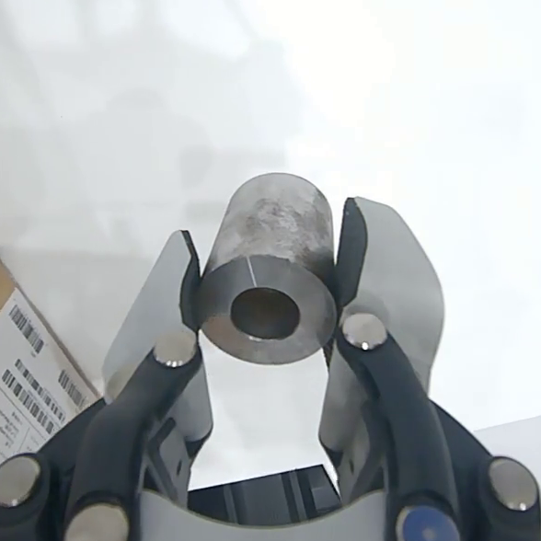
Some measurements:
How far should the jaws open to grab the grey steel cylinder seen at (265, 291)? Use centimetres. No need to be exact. 3 cm
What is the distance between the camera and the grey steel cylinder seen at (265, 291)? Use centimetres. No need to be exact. 11 cm
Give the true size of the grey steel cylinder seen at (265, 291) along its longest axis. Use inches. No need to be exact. 2 in
